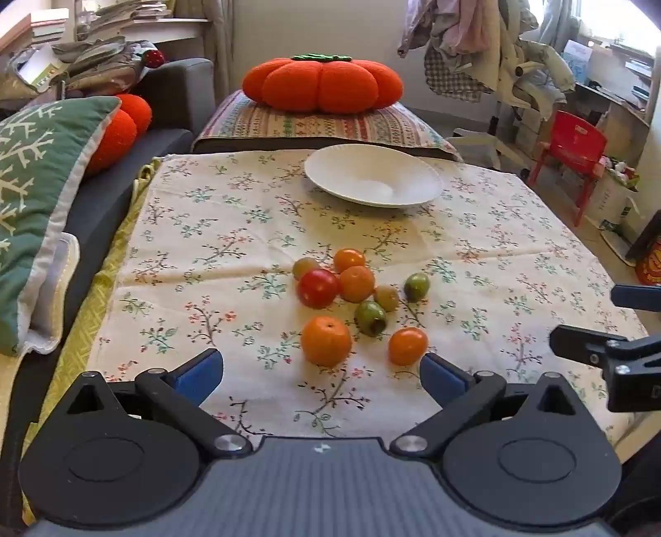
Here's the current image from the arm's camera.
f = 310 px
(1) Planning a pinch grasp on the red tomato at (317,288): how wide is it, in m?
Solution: 0.038m
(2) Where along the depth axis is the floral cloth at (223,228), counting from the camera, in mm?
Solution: 386mm
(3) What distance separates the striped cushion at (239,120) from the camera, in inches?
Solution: 21.7in
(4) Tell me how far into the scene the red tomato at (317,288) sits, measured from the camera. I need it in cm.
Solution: 29.1cm
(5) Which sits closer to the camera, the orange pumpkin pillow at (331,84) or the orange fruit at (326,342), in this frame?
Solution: the orange fruit
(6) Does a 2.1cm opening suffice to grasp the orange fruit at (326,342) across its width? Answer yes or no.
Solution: no
